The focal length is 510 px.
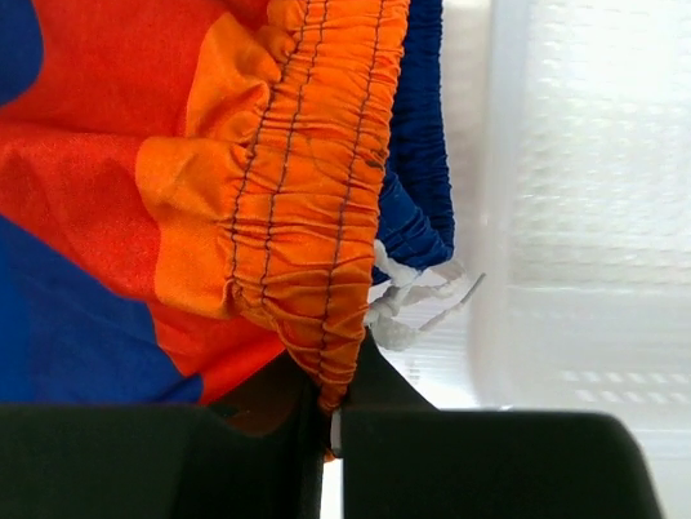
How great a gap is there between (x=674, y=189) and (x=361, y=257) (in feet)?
0.854

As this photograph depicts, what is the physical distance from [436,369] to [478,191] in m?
0.101

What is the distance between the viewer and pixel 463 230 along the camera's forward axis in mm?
273

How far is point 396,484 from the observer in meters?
0.031

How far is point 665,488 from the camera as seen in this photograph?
0.308 meters

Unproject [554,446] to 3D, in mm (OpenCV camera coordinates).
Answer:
(14, 12, 32)

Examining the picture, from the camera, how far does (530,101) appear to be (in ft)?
0.870

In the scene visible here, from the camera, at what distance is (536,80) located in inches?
10.39

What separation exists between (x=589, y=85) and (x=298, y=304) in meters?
0.240

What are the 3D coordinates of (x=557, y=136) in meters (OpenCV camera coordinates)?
(0.114, -0.066, 0.268)

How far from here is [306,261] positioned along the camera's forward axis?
0.323 feet

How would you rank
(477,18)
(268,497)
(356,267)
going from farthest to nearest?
(477,18) → (356,267) → (268,497)

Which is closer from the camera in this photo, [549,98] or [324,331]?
[324,331]

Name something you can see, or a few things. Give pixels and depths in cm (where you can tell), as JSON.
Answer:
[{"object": "white drawstring", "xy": [393, 331]}, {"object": "gathered orange waistband", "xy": [311, 205], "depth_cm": 10.1}, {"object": "mesh basket", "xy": [619, 180]}]

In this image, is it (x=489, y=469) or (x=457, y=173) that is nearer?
(x=489, y=469)

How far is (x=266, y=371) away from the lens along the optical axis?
97 mm

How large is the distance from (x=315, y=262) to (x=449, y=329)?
196 millimetres

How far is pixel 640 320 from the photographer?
0.931 ft
